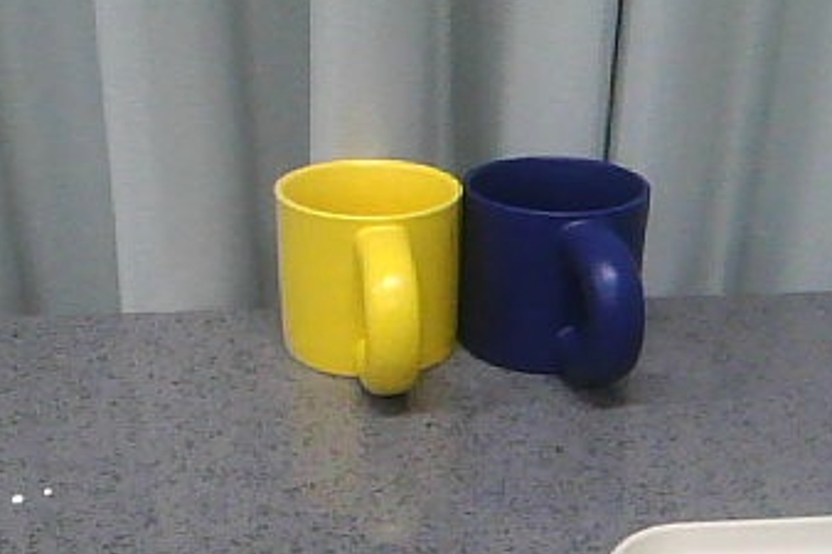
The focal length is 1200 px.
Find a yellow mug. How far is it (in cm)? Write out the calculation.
Position in the image: (370, 227)
Edges: (281, 277), (456, 277)
Apparent size = 456 - 281 = 175 px
Actual size ≈ 8.3 cm
Depth = focal length · actual size / apparent size = 1200 · 8.3 / 175 = 56.9 cm
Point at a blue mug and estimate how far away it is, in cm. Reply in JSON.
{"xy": [550, 225], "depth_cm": 53.8}
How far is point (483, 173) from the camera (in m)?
0.605
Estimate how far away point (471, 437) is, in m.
0.526
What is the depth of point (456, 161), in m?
0.637
